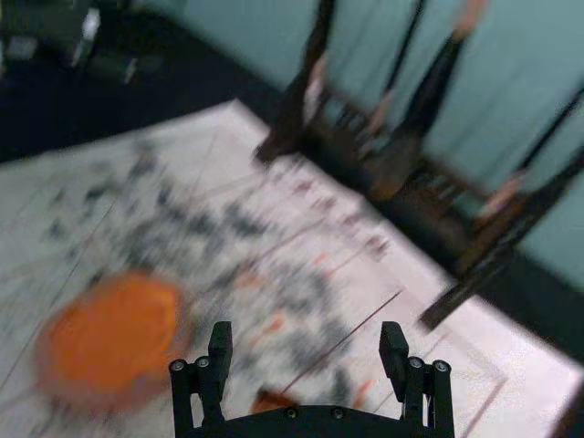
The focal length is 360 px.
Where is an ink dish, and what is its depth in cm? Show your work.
Pixel: (114, 343)
Endpoints: (78, 296), (154, 397)
Apparent size = √((154 - 78)² + (397 - 296)²) = 126 px
Actual size ≈ 9.1 cm
Depth = focal length · actual size / apparent size = 360 · 9.1 / 126 = 26.0 cm
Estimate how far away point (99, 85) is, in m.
0.493
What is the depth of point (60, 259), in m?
0.296
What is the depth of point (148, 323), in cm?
25.5
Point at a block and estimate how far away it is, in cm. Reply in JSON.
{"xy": [271, 400], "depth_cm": 20.6}
